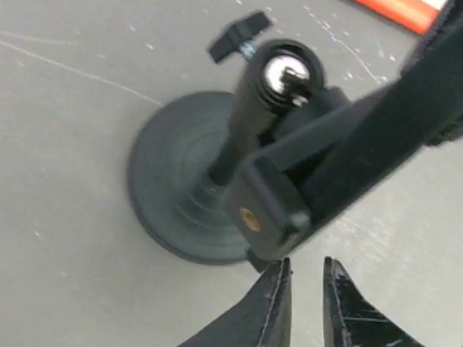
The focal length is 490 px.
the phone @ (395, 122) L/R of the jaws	right
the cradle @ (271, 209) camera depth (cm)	12
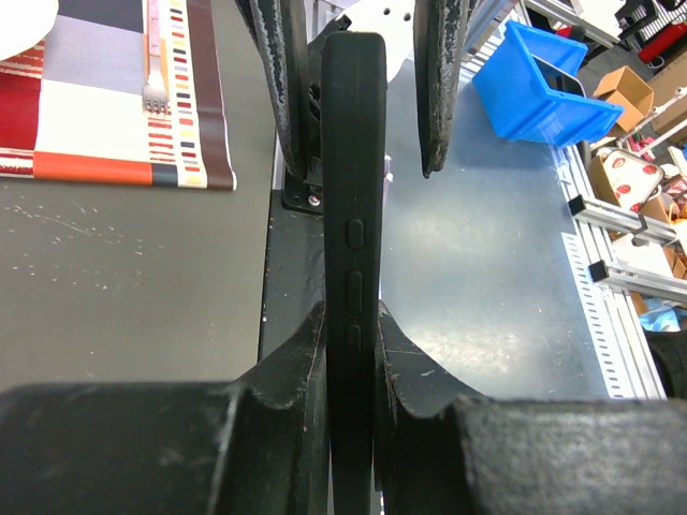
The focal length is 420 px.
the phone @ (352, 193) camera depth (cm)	8
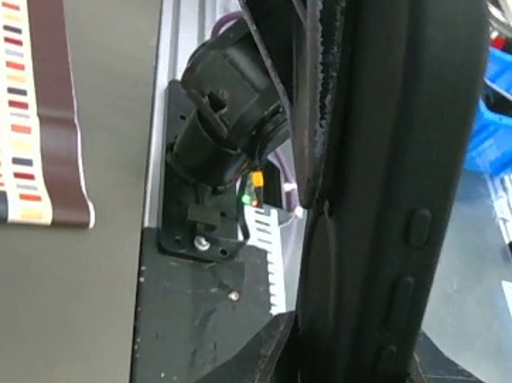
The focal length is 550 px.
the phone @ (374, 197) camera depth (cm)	8
